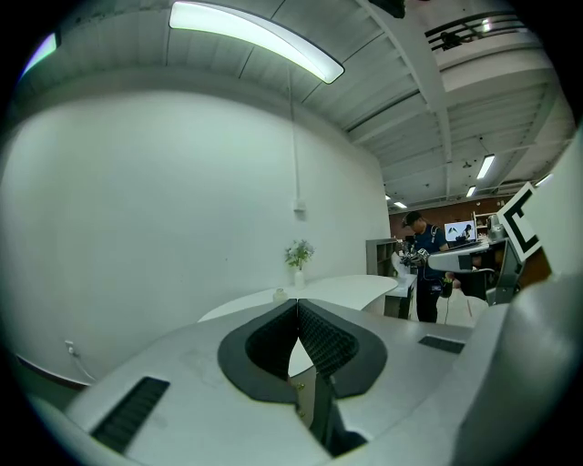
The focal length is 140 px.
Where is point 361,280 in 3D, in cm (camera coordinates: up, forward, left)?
(-34.4, 89.3, -48.2)

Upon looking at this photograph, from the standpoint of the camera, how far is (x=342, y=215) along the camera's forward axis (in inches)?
52.01

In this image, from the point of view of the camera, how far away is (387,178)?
10.201 ft

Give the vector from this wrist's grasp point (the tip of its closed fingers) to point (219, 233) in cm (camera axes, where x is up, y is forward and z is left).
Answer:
(4.8, 60.3, 41.7)

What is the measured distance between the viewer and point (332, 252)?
1.185m

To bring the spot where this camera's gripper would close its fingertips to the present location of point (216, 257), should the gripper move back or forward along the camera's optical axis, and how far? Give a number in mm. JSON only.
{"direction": "forward", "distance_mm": 580}

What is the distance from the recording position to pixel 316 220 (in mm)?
1116

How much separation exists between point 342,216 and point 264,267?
35.61 inches

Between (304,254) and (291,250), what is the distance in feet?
0.291

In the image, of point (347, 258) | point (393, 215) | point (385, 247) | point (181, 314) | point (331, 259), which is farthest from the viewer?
point (393, 215)

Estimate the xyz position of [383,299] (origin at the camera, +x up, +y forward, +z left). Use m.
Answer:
(-0.435, 0.743, -0.577)

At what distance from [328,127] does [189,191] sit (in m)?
1.630

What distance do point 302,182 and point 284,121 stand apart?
61.7 cm

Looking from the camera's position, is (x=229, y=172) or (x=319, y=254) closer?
(x=229, y=172)

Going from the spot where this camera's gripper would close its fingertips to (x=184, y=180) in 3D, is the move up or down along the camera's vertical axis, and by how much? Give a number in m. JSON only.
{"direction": "up", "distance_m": 0.342}

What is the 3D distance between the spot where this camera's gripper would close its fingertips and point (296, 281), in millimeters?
746

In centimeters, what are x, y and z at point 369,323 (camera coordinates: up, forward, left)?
(-5.0, 6.1, -4.1)

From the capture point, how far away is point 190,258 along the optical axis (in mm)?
615

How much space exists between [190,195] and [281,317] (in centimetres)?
82.3

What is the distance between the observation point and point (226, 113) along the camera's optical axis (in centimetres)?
75.7

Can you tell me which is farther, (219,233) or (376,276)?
(376,276)

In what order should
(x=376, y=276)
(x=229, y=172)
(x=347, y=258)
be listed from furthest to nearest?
(x=347, y=258) > (x=376, y=276) > (x=229, y=172)

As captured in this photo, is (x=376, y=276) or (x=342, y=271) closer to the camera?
(x=376, y=276)

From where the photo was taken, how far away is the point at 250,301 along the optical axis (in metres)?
0.642

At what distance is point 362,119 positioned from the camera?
4.589 feet

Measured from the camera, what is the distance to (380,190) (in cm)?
201.7

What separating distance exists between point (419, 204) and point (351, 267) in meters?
5.792
